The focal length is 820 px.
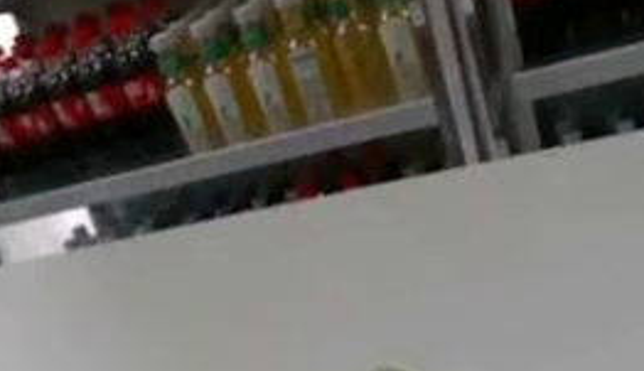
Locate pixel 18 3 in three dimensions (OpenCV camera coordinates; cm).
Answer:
(-60.0, -35.4, 169.7)

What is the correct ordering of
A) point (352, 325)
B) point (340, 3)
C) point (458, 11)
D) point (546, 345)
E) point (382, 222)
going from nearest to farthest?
1. point (546, 345)
2. point (352, 325)
3. point (382, 222)
4. point (458, 11)
5. point (340, 3)

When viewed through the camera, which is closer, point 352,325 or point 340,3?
point 352,325

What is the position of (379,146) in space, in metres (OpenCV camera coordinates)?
(0.098, -0.063, 1.387)

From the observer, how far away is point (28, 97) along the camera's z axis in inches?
54.55

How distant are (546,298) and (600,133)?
88.4 cm

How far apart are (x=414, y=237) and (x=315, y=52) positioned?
70.9 cm

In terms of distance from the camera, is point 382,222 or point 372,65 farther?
point 372,65

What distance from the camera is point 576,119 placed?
4.273 ft

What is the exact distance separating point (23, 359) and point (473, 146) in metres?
0.65

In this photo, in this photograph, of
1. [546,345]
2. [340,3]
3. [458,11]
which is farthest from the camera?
[340,3]

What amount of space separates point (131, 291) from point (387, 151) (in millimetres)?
812

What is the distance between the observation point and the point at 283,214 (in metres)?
0.68

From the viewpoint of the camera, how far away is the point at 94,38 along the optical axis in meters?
1.35

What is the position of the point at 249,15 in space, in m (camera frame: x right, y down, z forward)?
(-0.104, -0.243, 1.235)

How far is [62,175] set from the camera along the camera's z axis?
1.43 m

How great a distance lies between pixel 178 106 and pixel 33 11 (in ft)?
1.88

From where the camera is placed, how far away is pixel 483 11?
3.679 ft

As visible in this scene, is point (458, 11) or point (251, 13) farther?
point (251, 13)

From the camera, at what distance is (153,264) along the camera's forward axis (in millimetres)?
670

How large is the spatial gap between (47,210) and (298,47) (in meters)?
0.56

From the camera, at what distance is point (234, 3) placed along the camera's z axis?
4.445 ft

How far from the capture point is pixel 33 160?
56.68 inches
